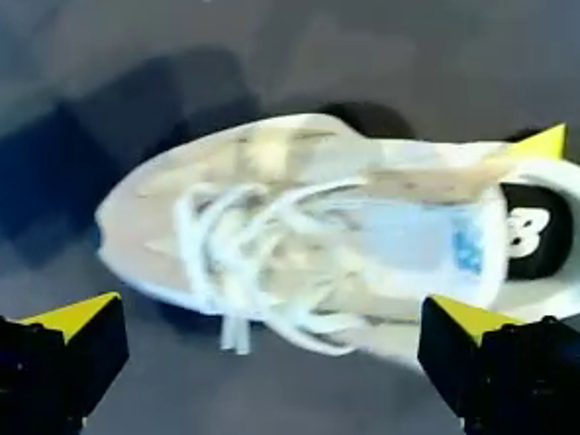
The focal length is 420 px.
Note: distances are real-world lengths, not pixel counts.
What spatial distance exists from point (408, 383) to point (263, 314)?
0.518 ft

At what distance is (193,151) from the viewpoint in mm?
211

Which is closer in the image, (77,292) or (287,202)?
(287,202)

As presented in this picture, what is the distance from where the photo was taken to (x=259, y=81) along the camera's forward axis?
0.802 feet

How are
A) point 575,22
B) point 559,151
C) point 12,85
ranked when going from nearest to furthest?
1. point 559,151
2. point 575,22
3. point 12,85

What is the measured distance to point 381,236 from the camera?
167 mm

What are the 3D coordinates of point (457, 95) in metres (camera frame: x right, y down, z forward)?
(0.108, -0.074, 0.240)

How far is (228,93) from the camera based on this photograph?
24.7cm

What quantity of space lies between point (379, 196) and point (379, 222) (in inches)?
0.41

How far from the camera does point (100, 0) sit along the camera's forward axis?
0.239 metres

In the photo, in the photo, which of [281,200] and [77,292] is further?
[77,292]

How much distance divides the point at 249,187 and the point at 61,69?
0.594 feet

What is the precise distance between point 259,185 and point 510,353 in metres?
0.135

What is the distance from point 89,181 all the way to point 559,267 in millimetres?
305

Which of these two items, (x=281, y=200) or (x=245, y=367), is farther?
(x=245, y=367)

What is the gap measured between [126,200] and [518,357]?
0.613 ft

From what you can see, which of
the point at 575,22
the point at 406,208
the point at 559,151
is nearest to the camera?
the point at 406,208

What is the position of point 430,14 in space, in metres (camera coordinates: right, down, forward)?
(0.092, -0.127, 0.233)

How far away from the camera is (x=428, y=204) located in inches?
6.28

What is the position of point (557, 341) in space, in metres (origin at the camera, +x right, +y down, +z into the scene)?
(0.056, 0.029, 0.073)

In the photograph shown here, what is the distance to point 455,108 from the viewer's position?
242 mm

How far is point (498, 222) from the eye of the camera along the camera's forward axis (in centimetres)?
15.8

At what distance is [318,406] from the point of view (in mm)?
278
